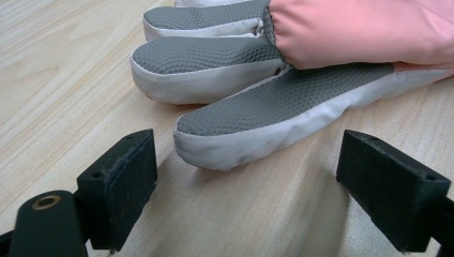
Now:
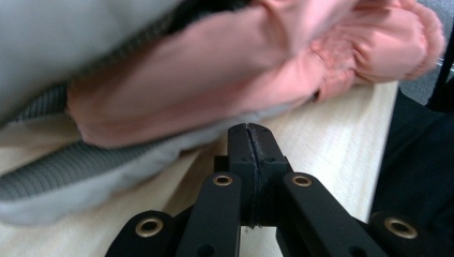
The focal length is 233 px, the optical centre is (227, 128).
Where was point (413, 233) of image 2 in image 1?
on the gripper
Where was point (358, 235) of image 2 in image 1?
on the gripper
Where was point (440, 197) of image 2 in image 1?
out of view
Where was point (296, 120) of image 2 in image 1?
[431, 97]
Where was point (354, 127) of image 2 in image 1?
out of view
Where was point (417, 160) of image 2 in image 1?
out of view
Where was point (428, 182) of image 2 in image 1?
out of view
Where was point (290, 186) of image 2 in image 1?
on the gripper
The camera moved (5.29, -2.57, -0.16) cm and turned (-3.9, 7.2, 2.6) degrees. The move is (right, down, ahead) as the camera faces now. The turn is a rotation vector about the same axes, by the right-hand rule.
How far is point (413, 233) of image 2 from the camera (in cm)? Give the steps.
Same point in image 1: it moves with the camera, so can't triangulate
Estimated depth ≈ 5.5 cm
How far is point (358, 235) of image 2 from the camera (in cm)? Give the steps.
Same point in image 1: it moves with the camera, so can't triangulate
Estimated depth ≈ 5.1 cm
